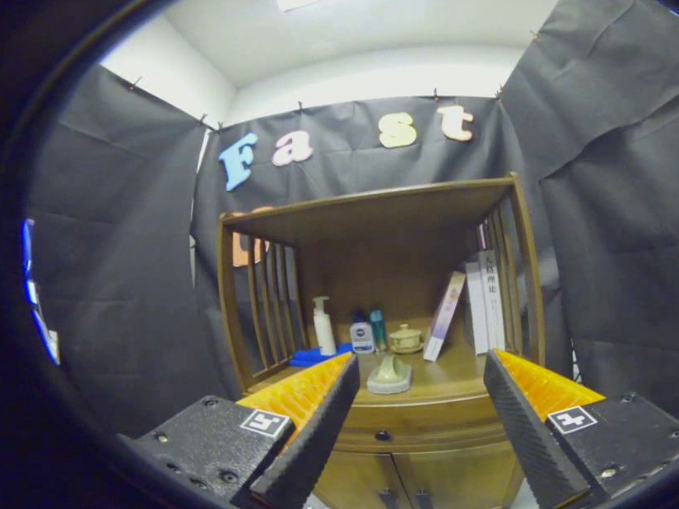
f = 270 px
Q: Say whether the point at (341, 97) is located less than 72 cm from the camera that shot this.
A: no
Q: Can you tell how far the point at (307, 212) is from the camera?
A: Maybe 46.7 cm.
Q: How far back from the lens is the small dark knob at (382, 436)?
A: 34.4 cm or so.
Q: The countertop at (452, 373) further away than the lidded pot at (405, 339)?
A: no
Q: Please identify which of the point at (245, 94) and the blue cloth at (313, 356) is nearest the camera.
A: The nearer one is the blue cloth at (313, 356).
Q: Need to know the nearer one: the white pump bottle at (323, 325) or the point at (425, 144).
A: Going with the white pump bottle at (323, 325).
